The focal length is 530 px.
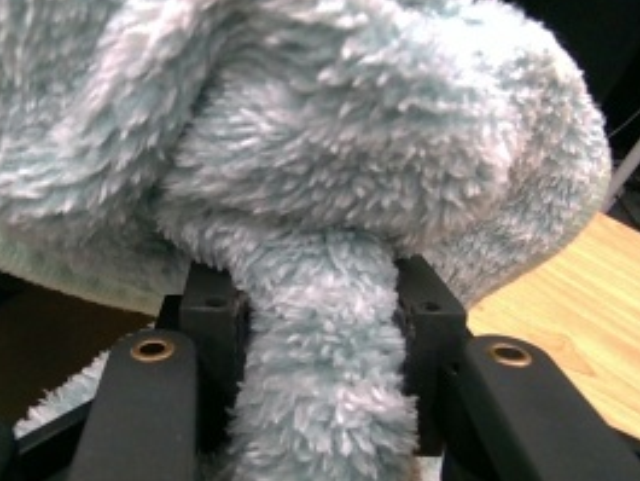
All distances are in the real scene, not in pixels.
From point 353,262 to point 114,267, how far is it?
4.5 centimetres

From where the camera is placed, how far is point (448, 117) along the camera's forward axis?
8.2cm

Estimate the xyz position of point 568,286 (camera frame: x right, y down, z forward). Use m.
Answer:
(0.160, 0.030, 0.360)

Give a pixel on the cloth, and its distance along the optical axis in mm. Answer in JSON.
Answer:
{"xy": [228, 119], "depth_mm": 80}

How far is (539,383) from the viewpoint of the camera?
70mm

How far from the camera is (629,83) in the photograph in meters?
1.458

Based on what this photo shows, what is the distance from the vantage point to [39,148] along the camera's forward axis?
77 mm

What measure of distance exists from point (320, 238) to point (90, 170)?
38 millimetres

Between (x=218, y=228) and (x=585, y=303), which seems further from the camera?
(x=585, y=303)

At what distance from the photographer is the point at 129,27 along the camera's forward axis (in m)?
0.074

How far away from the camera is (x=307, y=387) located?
7.5 cm

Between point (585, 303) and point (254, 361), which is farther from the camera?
point (585, 303)

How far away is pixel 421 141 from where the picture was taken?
0.268 feet

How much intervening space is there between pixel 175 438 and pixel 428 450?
0.143 ft

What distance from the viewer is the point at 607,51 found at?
1406 millimetres

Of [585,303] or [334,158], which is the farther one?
[585,303]

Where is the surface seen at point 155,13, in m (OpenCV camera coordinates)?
(-0.023, -0.032, 0.073)
